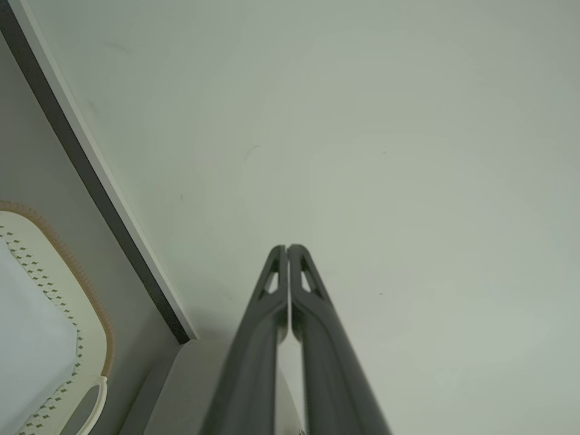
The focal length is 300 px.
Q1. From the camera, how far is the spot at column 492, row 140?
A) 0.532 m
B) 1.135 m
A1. A)

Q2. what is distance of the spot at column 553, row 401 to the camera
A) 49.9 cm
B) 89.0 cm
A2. B)

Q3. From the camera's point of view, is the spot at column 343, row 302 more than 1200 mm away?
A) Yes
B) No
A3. B)

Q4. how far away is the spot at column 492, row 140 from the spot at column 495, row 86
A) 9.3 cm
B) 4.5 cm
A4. A)

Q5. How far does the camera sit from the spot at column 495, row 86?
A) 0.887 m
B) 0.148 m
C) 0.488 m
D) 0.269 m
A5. C)

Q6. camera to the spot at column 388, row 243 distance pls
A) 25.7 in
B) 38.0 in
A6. A)

